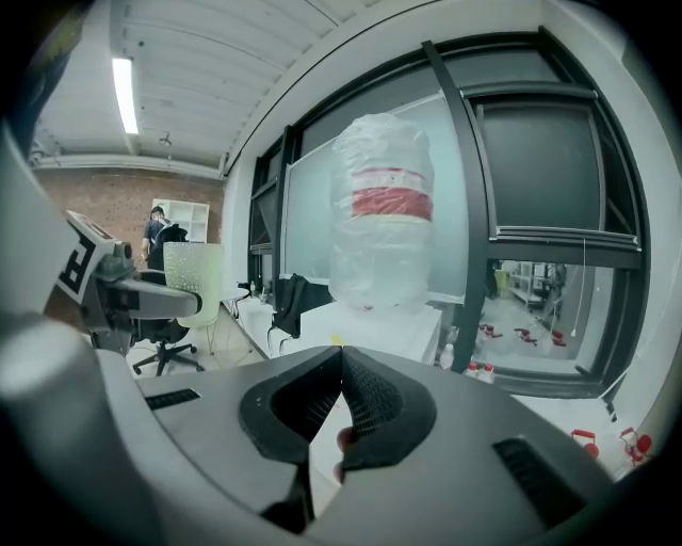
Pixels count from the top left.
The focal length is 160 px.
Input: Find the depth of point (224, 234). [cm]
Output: 238.9 cm
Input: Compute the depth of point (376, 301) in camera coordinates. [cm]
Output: 32.0 cm
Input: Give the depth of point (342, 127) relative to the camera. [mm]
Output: 1167 mm
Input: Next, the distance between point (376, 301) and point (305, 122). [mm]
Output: 2097 mm
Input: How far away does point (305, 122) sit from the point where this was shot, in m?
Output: 1.427 m
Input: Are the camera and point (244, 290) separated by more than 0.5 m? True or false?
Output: true
